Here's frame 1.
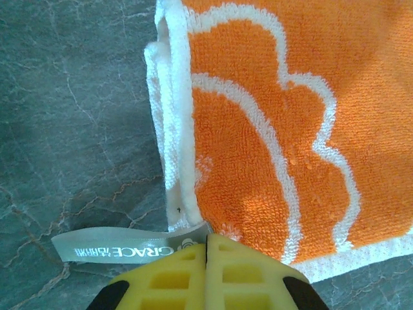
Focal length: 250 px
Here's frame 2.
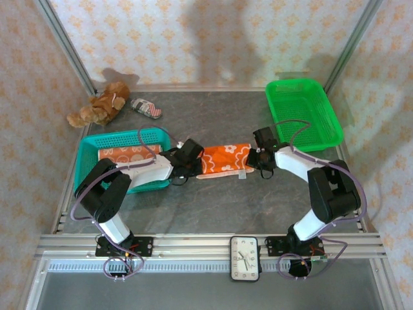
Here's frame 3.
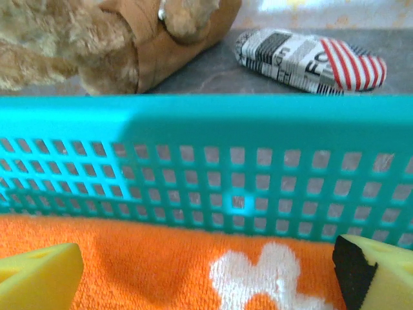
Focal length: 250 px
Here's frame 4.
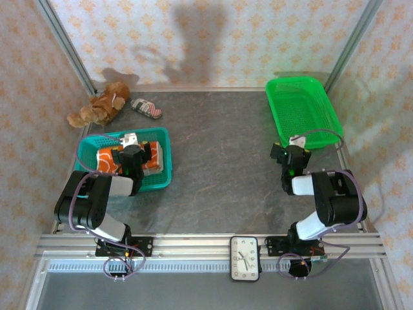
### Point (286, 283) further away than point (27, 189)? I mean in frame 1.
no

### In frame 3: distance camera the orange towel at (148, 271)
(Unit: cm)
10.5 centimeters

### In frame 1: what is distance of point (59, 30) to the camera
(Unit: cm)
9.6 centimeters

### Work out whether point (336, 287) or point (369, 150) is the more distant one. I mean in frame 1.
point (336, 287)

